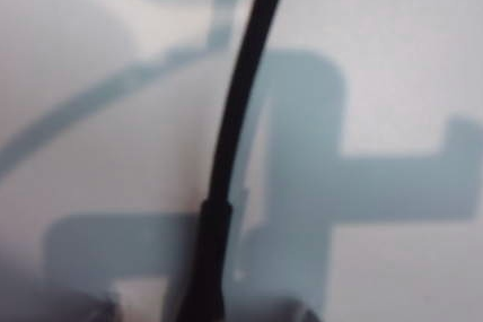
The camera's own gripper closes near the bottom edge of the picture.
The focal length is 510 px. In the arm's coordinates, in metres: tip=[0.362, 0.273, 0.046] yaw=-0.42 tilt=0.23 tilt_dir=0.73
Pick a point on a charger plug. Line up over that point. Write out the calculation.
Charger plug: at (202, 312)
Spot straight below the gripper: (209, 313)
Offset right in the image ≈ -0.001 m
Offset up in the image ≈ 0.003 m
Image right, in the arm's axes = (cos(yaw), sin(yaw)) = (cos(-0.42), sin(-0.42)) = (0.913, -0.408)
Image up, in the arm's axes = (-sin(yaw), cos(yaw)) = (0.408, 0.913)
Move = offset right × image right + offset up × image up = -0.001 × (0.913, -0.408) + 0.003 × (0.408, 0.913) = (0.000, 0.003) m
New position = tip + move = (0.362, 0.273) + (0.000, 0.003) = (0.362, 0.276) m
Distance to move = √(0.000² + 0.003²) = 0.003 m
Lined up before the move (within 0.02 m)? 0.003 < 0.02, so yes
